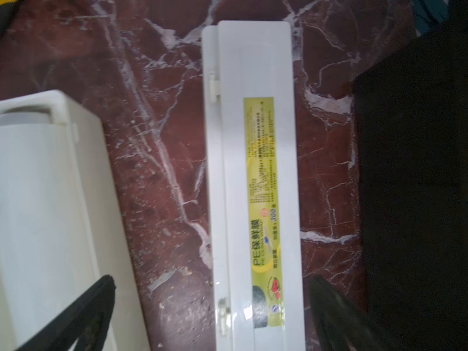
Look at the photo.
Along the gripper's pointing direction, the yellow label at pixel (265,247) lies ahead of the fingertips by 8 centimeters.
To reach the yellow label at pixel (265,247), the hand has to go right.
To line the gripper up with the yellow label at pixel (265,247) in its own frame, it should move 5 centimeters right and 6 centimeters down.
